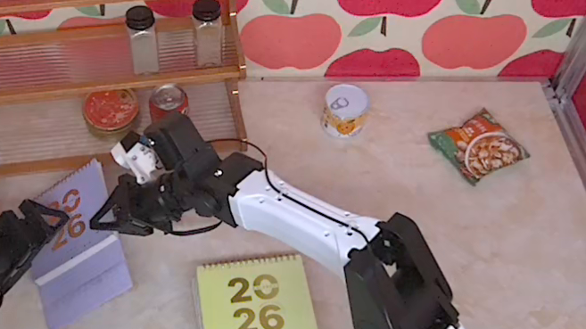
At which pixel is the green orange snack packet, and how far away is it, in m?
(476, 148), 1.093 m
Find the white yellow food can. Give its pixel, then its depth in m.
(345, 104), 1.113 m
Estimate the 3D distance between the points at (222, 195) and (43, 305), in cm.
35.2
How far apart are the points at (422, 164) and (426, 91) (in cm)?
17.8
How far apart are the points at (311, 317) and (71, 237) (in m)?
0.360
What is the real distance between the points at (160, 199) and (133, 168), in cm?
7.6
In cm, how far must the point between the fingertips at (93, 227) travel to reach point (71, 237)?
4.0
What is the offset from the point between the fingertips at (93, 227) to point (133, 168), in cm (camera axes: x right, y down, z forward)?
6.1, -8.7, -2.8
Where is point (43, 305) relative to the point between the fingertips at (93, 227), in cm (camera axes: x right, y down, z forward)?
-7.3, 11.2, 0.5
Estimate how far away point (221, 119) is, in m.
1.178
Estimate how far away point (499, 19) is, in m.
1.151
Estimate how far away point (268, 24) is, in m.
1.168
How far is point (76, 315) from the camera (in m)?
0.920
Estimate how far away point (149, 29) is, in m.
0.968
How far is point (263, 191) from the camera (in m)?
0.744
